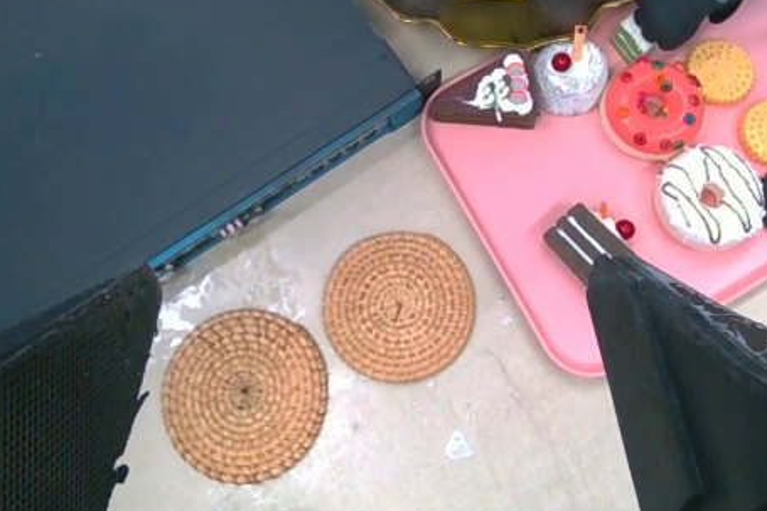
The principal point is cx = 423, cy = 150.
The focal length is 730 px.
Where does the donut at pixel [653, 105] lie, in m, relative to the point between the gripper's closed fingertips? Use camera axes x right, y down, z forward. 0.160, -0.055, 0.334
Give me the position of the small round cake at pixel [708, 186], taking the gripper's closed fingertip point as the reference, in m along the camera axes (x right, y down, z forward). 0.193, -0.002, 0.322
